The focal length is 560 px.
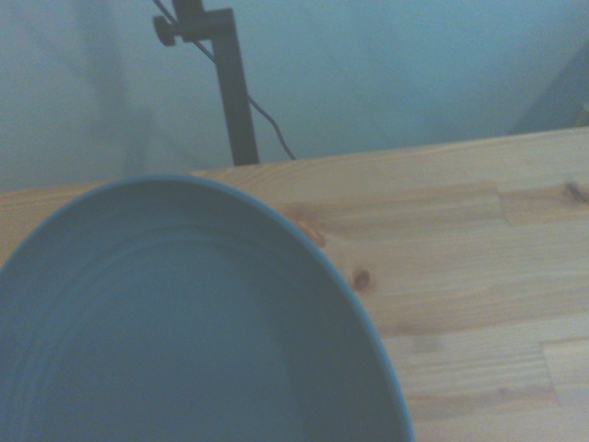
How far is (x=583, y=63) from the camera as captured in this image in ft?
2.77

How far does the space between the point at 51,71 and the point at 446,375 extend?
662 mm

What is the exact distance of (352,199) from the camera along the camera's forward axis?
1.563 feet

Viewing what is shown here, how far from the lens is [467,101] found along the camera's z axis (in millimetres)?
908

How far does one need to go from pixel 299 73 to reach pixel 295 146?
0.18 metres

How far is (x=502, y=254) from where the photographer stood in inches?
17.61

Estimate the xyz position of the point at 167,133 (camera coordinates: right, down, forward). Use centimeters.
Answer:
(-20.6, -15.6, 92.0)

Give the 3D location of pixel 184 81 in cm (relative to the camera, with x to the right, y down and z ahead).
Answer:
(-15.7, -21.4, 81.7)

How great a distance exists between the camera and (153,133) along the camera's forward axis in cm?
92.0

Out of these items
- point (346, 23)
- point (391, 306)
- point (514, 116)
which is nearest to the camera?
point (391, 306)

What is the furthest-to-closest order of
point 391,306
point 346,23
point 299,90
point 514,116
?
point 514,116 > point 299,90 > point 346,23 > point 391,306

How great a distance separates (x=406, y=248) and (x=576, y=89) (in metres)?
0.62

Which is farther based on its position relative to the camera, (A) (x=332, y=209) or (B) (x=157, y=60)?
(B) (x=157, y=60)

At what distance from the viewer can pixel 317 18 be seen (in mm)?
726

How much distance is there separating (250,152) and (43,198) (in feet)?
0.64

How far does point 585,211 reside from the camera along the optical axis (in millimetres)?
460

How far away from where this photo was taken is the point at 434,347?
1.372 ft

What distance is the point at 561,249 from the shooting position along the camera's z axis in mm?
446

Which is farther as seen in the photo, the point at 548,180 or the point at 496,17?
the point at 496,17

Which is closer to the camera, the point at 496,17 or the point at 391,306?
the point at 391,306

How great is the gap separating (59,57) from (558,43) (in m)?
0.69

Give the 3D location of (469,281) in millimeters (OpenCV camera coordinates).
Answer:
(140, 42, 439)

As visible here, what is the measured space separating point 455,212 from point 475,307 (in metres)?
0.08
